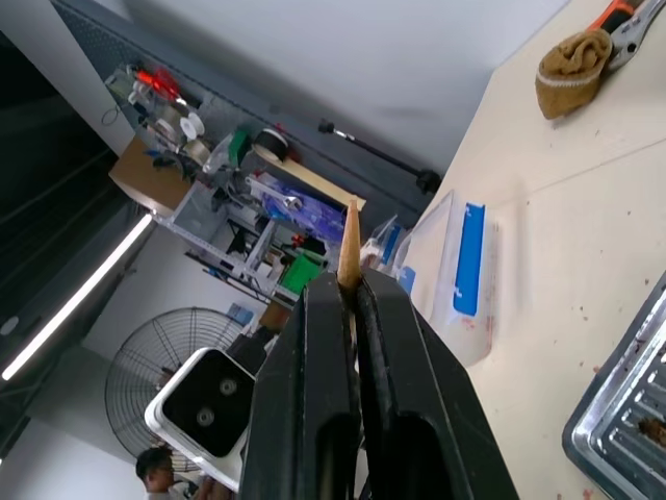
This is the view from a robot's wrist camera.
Guess how far point (606, 232) is from the lens.
A) 308 mm
B) 435 mm
-> A) 308 mm
Please report the distance between the lens and point (530, 243).
A) 276 mm
B) 398 mm
-> B) 398 mm
Looking from the camera, how much further away is point (561, 189) than point (237, 404)?
A) 192 mm
B) 280 mm
-> A) 192 mm
